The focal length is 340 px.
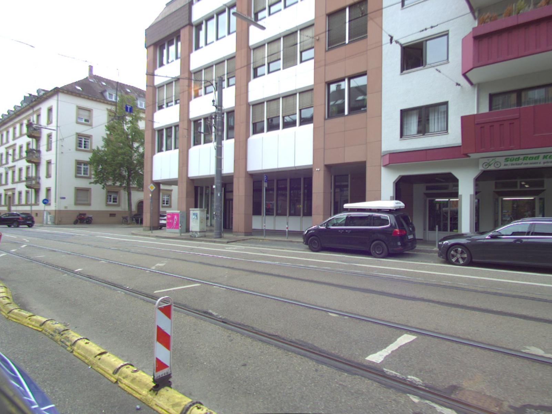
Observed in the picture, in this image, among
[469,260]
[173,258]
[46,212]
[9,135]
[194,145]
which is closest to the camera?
[469,260]

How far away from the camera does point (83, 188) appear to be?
1678 inches

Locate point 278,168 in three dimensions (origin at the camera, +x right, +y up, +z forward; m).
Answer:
(0.19, 2.05, 19.10)

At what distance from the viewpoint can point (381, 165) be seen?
49.1 feet

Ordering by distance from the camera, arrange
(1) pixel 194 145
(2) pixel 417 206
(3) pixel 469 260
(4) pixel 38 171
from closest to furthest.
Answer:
1. (3) pixel 469 260
2. (2) pixel 417 206
3. (1) pixel 194 145
4. (4) pixel 38 171

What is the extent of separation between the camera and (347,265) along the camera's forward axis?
409 inches

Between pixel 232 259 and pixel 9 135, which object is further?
pixel 9 135

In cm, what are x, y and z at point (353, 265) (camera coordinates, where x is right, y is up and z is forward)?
(235, -170, 1025)

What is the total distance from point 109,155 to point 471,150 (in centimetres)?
3736

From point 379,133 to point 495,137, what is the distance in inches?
197

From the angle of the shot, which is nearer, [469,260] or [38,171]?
[469,260]

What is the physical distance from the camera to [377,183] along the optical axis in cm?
1507

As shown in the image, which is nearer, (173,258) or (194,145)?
(173,258)

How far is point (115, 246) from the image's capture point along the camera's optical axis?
1614 cm

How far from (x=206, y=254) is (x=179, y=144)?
14.6 m

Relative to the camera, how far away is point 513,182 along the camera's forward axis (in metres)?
15.1

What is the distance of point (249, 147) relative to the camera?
20.7m

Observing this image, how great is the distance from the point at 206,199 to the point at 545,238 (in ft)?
86.8

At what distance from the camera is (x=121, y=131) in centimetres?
3969

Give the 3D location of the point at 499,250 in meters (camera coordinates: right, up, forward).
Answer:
(6.42, -1.23, 9.60)

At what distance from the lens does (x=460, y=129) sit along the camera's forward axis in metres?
12.9

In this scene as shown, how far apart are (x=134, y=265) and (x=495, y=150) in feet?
38.6

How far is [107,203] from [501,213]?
43.2m
